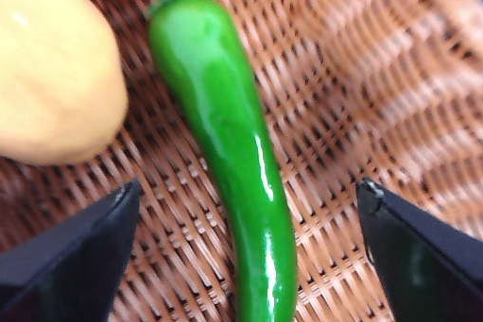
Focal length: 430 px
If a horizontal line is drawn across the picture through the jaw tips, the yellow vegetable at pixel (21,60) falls above it.
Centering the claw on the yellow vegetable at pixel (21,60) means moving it 2.6 inches to the left and 1.6 inches up.
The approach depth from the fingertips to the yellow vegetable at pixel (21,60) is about 0.3 inches.
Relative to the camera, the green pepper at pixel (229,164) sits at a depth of 6.0 inches.
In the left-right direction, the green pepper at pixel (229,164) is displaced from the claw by 0.3 inches to the left.
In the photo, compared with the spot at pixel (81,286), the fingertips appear higher.
